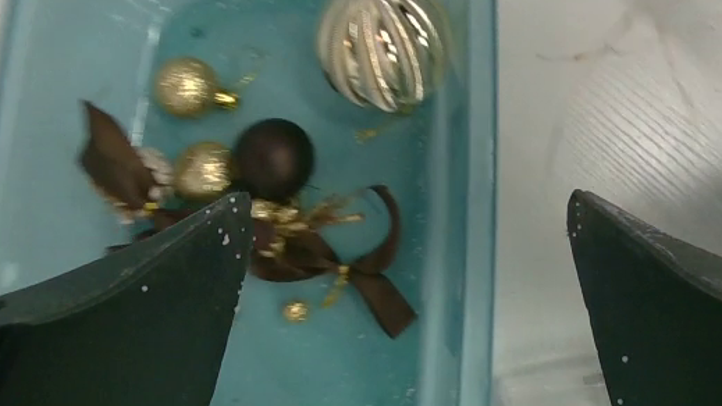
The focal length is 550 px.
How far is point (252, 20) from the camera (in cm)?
35.4
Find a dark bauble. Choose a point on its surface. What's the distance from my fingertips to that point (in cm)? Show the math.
Where the fingertips would meet: pixel (408, 205), depth ≈ 14.9 cm
Dark bauble: pixel (276, 150), depth ≈ 30.0 cm
Ahead = object depth − fingertip depth = 30.0 − 14.9 = 15.1 cm
Right of the fingertips ≈ -7.5 cm
Down from the fingertips ≈ -1.2 cm
Total distance = √(ahead² + right² + down²) = √(15.1² + (-7.5)² + (-1.2)²) = 16.9 cm
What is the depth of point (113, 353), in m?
0.081
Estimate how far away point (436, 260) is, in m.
0.324
